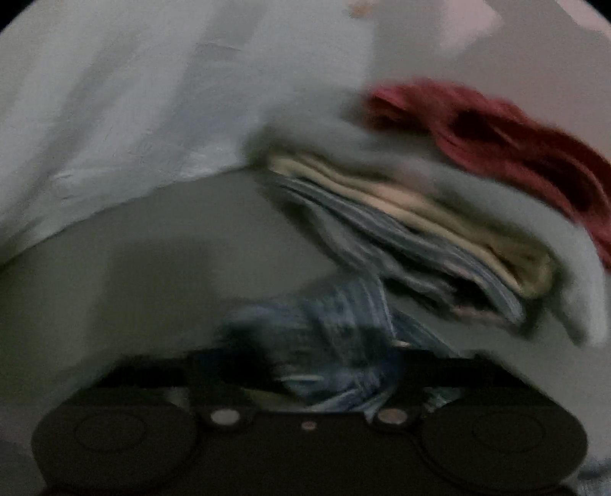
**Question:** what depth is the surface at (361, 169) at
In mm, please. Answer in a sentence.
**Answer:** The surface at (361, 169) lies at roughly 210 millimetres from the camera.

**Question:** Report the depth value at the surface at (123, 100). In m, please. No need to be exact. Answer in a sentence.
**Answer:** The surface at (123, 100) has a depth from the camera of 0.22 metres.

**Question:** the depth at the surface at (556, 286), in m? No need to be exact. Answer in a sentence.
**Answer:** The z-distance from the camera to the surface at (556, 286) is 0.14 metres.

